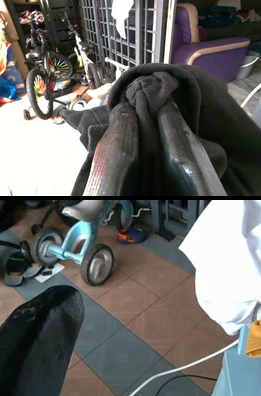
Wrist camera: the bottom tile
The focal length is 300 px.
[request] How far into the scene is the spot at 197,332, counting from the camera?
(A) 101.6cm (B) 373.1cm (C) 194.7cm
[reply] (A) 101.6cm
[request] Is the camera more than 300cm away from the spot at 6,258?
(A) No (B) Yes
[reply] (A) No
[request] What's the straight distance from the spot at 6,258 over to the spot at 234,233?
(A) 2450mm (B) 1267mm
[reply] (B) 1267mm
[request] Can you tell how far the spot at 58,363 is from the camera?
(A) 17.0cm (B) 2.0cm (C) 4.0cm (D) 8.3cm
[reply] (D) 8.3cm
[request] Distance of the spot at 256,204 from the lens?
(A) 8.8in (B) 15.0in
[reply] (B) 15.0in
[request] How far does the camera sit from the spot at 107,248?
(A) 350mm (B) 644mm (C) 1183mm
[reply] (C) 1183mm
